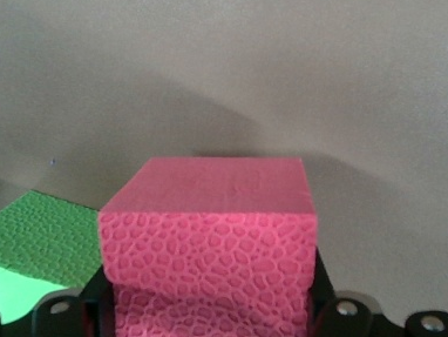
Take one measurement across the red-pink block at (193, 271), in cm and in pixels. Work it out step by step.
Physical size: about 5.9 cm
Edge pixels: (106, 271), (312, 271)
Apparent size = 312 - 106 = 206 px
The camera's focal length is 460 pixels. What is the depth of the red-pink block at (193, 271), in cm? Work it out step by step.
Distance = focal length * physical size / apparent size = 460 * 5.9 / 206 = 13.2 cm
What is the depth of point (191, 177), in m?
0.159
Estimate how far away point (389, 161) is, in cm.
20.6
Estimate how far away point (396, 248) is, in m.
0.215
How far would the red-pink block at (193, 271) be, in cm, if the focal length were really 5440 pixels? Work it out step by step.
Distance = focal length * physical size / apparent size = 5440 * 5.9 / 206 = 155.8 cm
